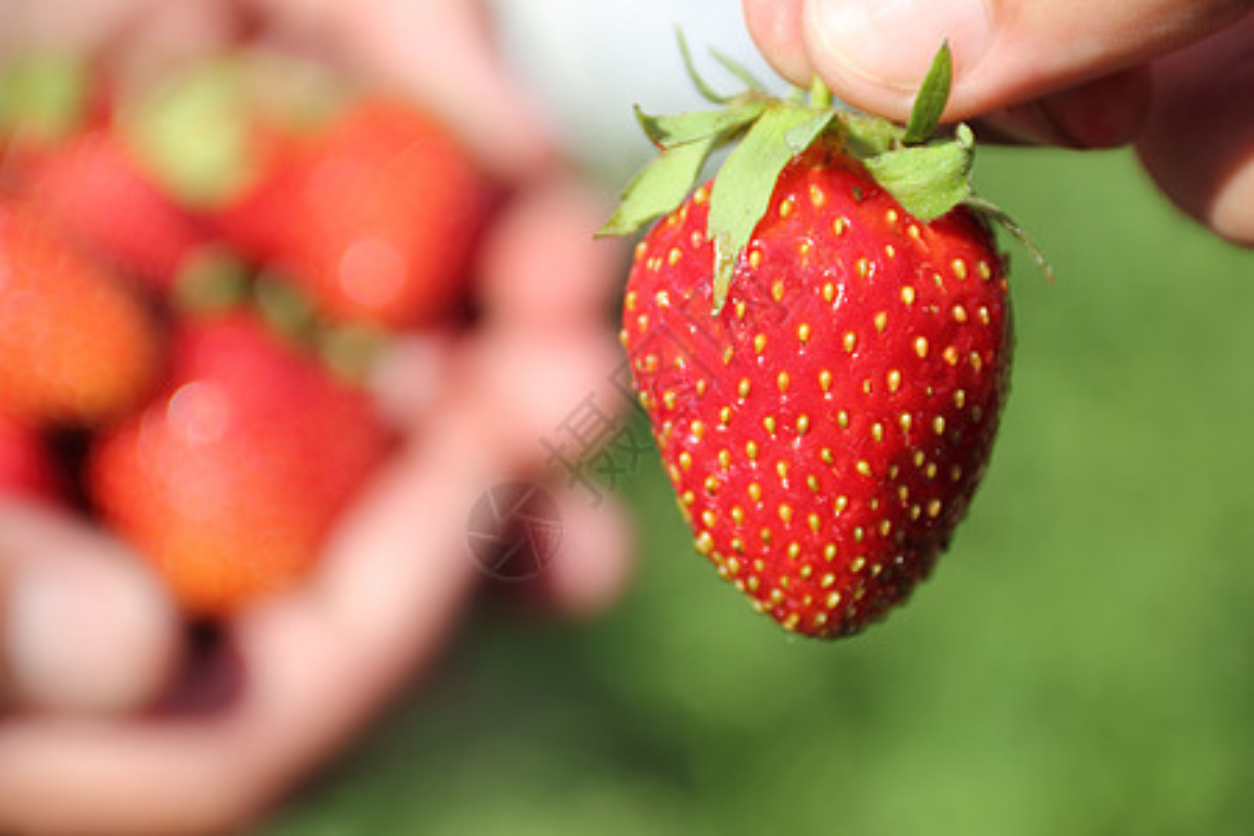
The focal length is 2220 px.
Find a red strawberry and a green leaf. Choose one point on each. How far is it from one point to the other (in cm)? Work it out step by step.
Red strawberry: pixel (817, 363), depth ≈ 17.6 cm
Green leaf: pixel (748, 188), depth ≈ 17.4 cm
Difference across the image ≈ 1.5 cm
Depth difference = 17.6 - 17.4 = 0.2 cm
Distance = √(difference across the image² + depth difference²) = √(1.5² + 0.2²) = 1.5 cm
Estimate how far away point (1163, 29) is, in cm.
17.3
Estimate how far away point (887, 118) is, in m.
0.18
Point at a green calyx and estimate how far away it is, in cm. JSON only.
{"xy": [778, 143], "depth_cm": 17.4}
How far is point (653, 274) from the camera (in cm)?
18.1
